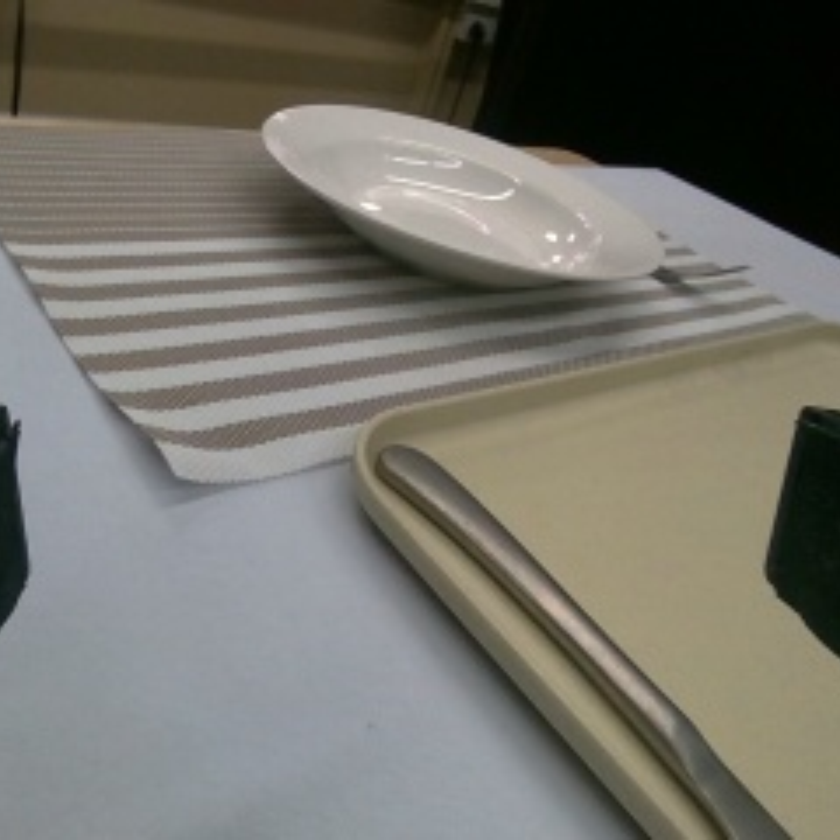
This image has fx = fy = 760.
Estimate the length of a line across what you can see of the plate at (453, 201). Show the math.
Real span ≈ 19.1 cm
Opposite edges: (269, 142), (650, 270)
Span in pixels = √((650 - 269)² + (270 - 142)²) = 402 px
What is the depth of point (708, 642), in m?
0.208
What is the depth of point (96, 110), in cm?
147.9
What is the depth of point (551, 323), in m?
0.362
